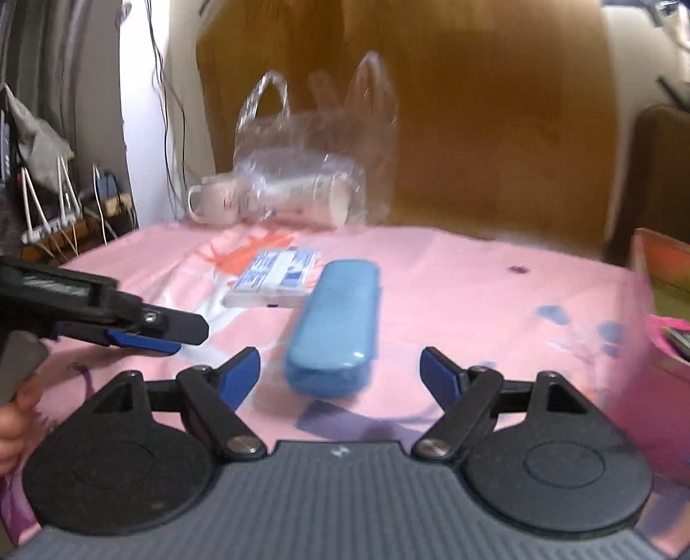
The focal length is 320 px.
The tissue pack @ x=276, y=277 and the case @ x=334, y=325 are 126 mm apart.
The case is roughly 53 mm across.
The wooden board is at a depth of 393 mm.
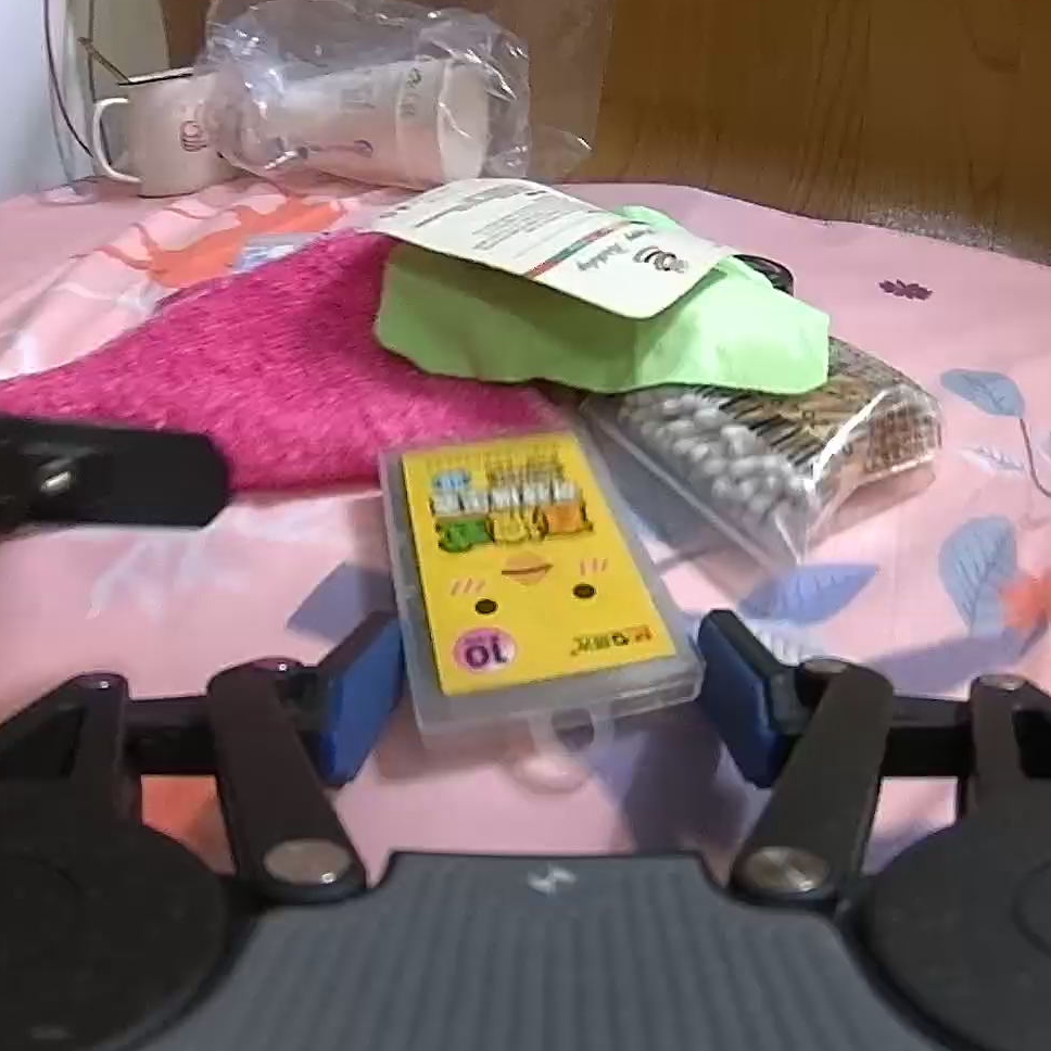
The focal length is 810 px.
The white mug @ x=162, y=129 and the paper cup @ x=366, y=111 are 154 mm apart.
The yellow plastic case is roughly 49 mm across.
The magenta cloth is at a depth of 243 mm.
